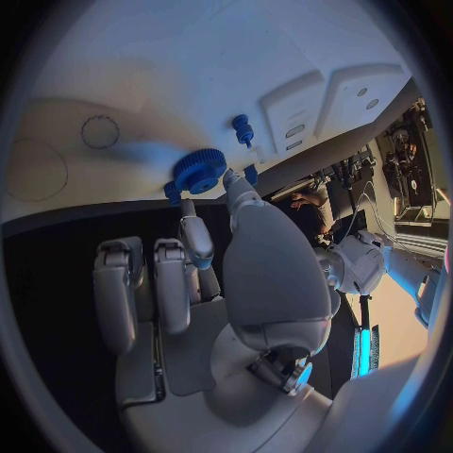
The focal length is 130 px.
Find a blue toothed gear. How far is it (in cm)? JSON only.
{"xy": [198, 172], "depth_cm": 12.1}
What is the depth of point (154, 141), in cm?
7.6
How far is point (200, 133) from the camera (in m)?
0.09
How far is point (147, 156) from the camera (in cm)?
8.6
